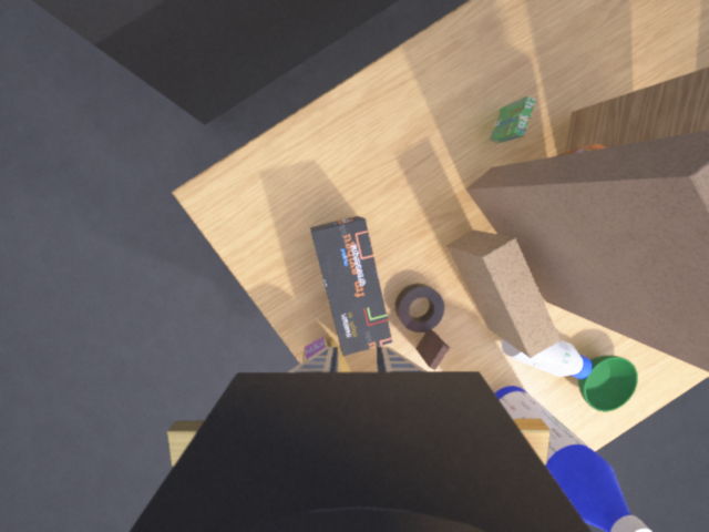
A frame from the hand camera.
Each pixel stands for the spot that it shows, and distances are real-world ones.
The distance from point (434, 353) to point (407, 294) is 3.0 inches.
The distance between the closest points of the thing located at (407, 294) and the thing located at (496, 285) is 1.5 inches.
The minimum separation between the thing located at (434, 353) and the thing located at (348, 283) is 2.2 inches.
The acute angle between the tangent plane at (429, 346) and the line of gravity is 0 degrees.
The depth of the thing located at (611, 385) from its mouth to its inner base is 1.1 inches.
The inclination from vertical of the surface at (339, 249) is 90 degrees.
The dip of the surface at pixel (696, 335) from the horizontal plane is 90 degrees.
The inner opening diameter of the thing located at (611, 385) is 3.0 inches.
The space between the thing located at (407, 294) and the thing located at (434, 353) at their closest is 0.2 inches.
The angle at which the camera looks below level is 77 degrees.
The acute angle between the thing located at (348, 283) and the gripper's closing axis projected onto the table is 78 degrees.
